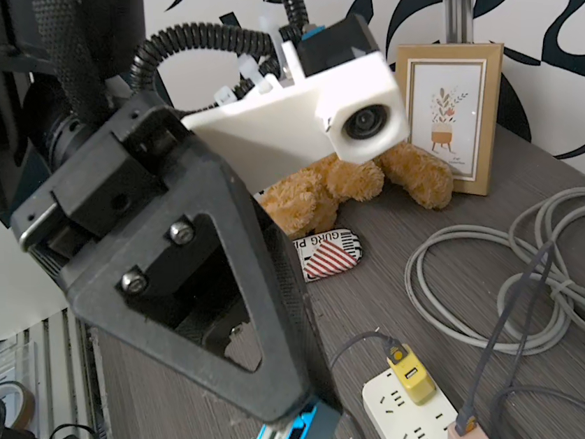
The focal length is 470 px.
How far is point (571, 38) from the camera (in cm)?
61.5
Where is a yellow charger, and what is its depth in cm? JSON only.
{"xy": [405, 364], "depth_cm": 45.2}
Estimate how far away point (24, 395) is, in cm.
60.2
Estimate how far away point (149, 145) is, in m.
0.159
